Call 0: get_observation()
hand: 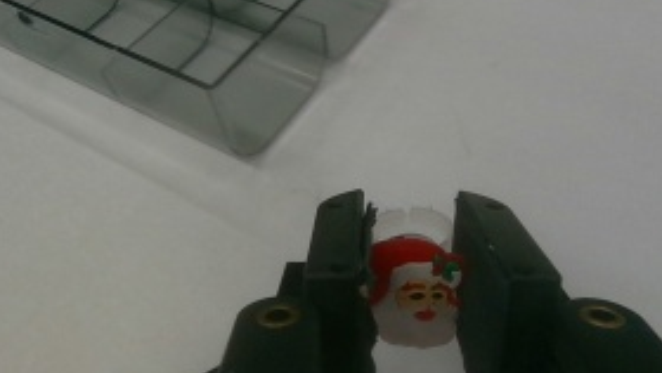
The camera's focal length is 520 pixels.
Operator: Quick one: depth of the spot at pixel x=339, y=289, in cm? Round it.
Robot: 8 centimetres
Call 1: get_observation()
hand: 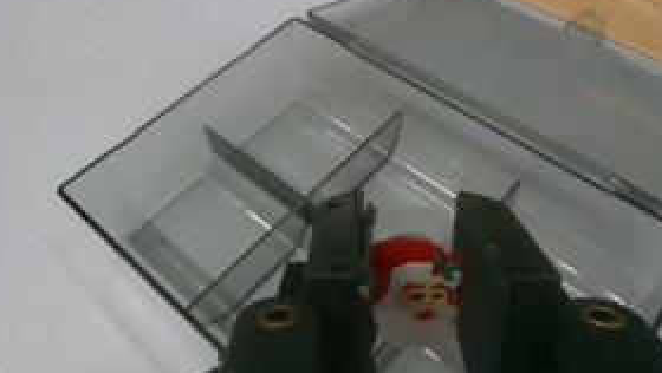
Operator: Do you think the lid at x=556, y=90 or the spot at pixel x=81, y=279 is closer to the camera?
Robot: the spot at pixel x=81, y=279
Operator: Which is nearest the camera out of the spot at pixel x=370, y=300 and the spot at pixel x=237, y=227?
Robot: the spot at pixel x=370, y=300
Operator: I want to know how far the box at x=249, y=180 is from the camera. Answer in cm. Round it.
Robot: 23 centimetres
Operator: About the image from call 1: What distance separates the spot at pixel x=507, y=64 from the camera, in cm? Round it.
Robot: 27 centimetres
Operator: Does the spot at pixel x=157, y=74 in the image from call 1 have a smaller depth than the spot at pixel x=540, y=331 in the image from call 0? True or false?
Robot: false
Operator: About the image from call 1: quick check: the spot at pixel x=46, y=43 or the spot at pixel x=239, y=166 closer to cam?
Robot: the spot at pixel x=239, y=166
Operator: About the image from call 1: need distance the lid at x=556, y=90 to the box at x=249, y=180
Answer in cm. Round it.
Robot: 16 centimetres
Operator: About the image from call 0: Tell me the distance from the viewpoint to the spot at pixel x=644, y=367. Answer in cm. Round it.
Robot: 6 centimetres
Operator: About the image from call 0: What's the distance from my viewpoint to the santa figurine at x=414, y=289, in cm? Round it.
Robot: 9 centimetres
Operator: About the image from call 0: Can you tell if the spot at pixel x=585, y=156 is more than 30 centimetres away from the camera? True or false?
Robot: false
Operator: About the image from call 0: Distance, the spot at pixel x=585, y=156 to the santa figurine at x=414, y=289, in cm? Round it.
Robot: 13 centimetres
